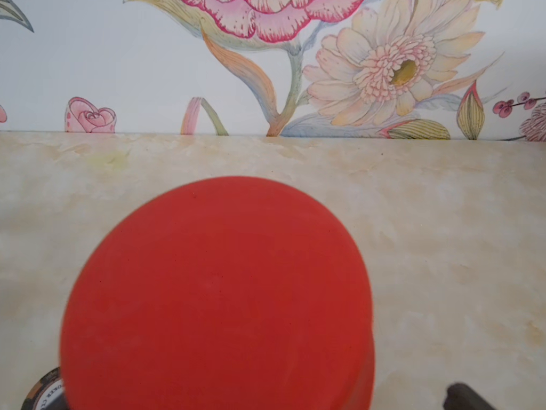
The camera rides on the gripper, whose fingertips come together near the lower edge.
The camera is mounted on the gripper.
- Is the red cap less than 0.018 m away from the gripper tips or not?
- no
